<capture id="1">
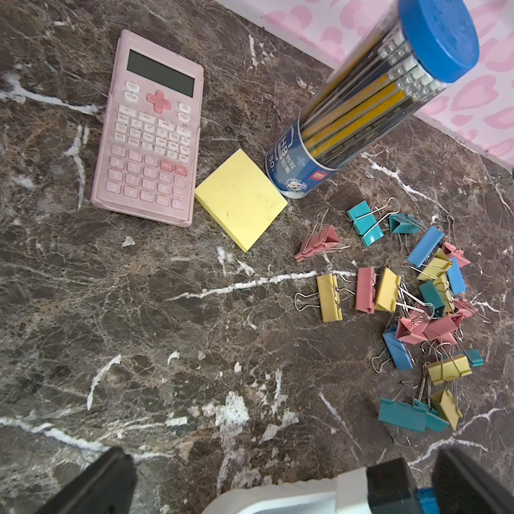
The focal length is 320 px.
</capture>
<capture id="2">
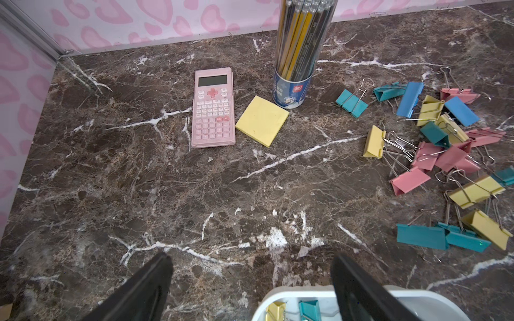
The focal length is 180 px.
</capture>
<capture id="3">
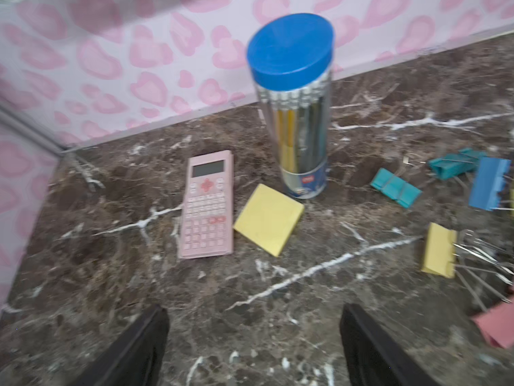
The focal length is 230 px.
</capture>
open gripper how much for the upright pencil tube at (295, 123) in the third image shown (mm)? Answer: 63 mm
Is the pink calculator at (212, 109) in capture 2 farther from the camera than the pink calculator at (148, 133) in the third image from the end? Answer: Yes
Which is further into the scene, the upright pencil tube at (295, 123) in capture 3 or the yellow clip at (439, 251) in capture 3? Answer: The yellow clip
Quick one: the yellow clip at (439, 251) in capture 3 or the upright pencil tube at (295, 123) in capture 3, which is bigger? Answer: The upright pencil tube
